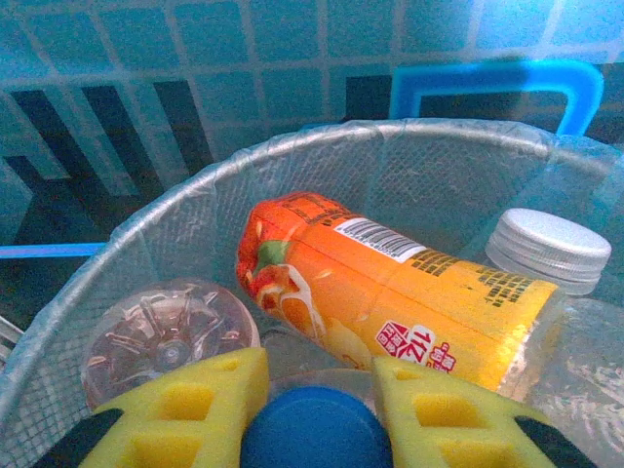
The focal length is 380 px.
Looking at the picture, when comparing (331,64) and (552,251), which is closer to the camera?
(552,251)

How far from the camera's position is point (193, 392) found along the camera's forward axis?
0.070 metres

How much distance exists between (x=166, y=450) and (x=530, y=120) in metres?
0.248

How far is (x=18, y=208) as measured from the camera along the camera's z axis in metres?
0.293

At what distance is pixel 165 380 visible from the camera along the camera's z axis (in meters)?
0.073

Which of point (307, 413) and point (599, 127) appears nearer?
point (307, 413)

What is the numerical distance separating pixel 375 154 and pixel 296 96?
6.2 cm

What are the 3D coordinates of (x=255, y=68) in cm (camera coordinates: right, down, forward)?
(-3.0, -8.9, 20.5)

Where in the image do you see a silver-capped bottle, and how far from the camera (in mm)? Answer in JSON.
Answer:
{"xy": [551, 249], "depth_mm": 129}

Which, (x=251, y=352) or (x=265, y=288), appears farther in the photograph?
(x=265, y=288)

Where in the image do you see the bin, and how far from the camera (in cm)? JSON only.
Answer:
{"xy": [322, 141], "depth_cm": 18.6}

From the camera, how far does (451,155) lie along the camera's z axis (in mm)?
182

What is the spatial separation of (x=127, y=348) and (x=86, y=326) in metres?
0.032

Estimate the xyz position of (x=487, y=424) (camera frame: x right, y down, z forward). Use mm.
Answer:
(30, 33, 65)

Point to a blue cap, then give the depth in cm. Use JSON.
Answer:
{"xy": [314, 429], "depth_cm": 6.7}

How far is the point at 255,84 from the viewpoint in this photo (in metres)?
0.212

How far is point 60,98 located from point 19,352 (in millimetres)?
161

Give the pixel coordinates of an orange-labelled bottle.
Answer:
(390, 303)

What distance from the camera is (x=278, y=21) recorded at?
18.6 cm

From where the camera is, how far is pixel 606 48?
19.2 cm

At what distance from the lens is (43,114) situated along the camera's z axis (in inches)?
9.00
